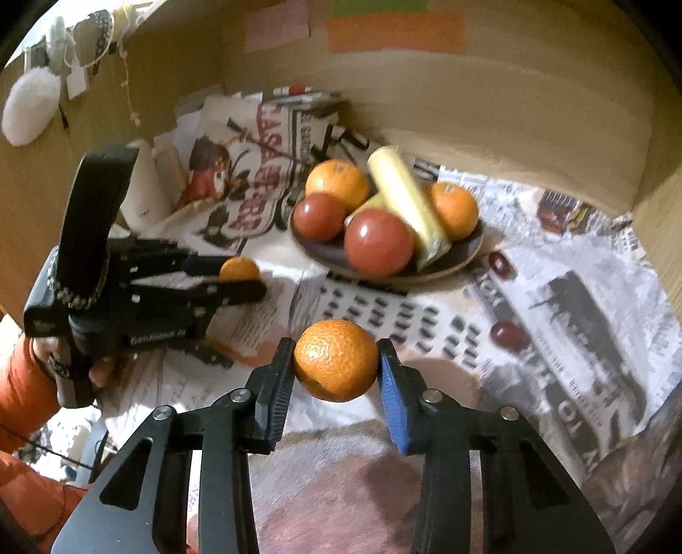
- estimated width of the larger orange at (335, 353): 34 millimeters
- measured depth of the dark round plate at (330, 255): 226 millimeters
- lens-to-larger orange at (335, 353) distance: 97 millimeters
